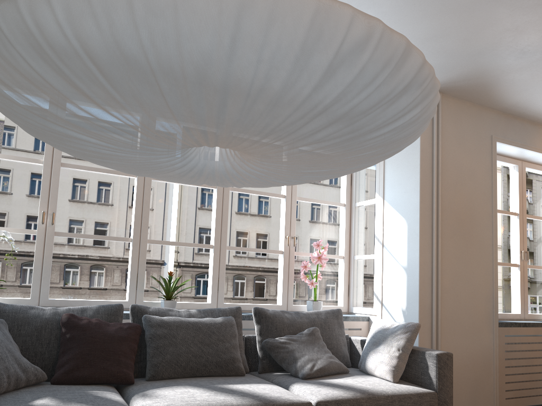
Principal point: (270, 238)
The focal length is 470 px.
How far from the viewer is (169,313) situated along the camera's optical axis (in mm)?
3254

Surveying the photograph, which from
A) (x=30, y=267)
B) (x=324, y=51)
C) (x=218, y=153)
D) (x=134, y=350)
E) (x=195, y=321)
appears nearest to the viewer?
(x=324, y=51)

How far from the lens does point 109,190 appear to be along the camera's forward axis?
56.2 m

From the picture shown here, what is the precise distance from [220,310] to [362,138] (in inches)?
91.2

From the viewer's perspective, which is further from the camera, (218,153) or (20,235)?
(20,235)

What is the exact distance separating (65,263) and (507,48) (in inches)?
2265

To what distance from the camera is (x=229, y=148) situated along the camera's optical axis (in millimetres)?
1471

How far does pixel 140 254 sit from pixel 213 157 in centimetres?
226

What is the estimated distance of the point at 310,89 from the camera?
111 centimetres

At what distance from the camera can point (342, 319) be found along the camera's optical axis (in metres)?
3.88

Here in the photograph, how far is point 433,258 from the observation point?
389 centimetres

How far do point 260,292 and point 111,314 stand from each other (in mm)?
50456

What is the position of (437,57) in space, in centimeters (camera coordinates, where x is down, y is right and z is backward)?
(-134, 124, -348)

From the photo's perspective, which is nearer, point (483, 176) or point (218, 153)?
point (218, 153)

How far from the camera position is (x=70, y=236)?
3553mm

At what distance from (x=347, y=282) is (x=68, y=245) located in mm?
55957

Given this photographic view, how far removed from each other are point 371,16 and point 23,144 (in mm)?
61900

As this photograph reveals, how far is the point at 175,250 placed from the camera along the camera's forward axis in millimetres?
54067

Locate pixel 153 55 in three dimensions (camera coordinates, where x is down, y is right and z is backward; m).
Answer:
(-0.39, -0.25, -1.01)

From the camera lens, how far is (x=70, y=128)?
1.36 metres

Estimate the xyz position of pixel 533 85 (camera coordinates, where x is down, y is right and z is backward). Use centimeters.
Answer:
(-126, 217, -387)

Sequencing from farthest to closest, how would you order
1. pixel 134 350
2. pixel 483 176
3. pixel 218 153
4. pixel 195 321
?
pixel 483 176 → pixel 195 321 → pixel 134 350 → pixel 218 153

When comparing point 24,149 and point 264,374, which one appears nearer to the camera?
point 264,374
